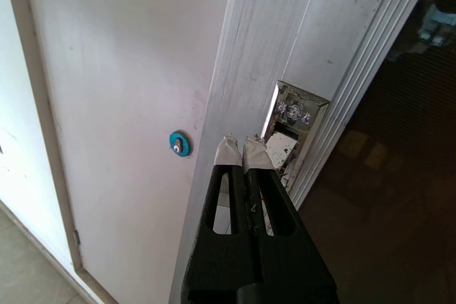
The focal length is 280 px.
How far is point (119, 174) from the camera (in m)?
0.727
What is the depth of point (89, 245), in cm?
108.6
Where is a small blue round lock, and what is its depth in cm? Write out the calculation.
Location: (179, 142)
Opposite edges: (173, 132), (186, 155)
Size in the image = sqrt((186 - 173)^2 + (155 - 132)^2) = 26 px
Real size ≈ 5.0 cm
Distance from the camera = focal length * real size / size in the image = 280 * 5.0 / 26 = 53.8 cm
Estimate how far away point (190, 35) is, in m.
0.434
